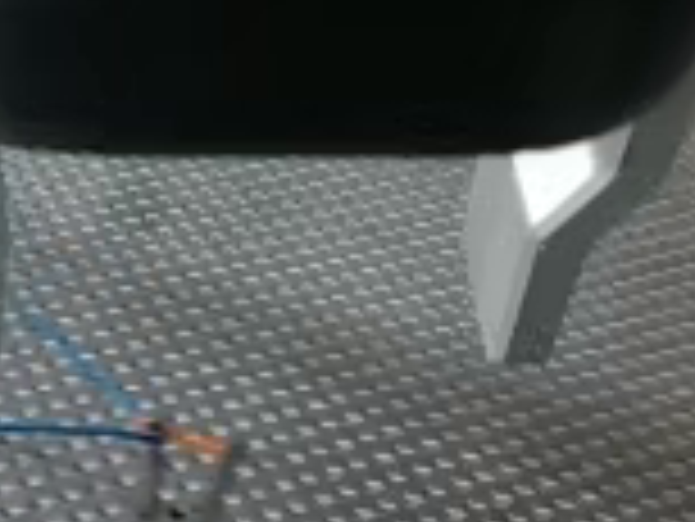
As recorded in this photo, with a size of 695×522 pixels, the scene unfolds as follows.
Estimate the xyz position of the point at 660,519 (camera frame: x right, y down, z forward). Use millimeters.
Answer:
(151, 127, 708)

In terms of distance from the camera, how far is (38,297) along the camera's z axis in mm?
735

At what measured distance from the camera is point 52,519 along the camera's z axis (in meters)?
0.622

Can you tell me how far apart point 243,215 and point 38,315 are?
6.25 inches

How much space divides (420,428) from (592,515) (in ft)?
0.301

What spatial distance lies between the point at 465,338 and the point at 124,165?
23.3 cm

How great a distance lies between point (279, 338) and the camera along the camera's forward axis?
75.1cm

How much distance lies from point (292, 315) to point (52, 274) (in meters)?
0.136

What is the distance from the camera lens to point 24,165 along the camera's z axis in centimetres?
82.2

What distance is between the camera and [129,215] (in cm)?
80.6

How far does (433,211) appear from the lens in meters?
0.868

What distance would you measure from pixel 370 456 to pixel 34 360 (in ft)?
0.582

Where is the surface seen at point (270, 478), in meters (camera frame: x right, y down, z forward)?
(-0.037, 0.106, 0.671)

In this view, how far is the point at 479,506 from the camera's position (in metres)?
0.687

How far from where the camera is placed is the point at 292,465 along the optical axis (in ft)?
2.235

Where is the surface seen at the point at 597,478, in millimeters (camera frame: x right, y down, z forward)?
(123, 109, 719)

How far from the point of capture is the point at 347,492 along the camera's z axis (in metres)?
0.675
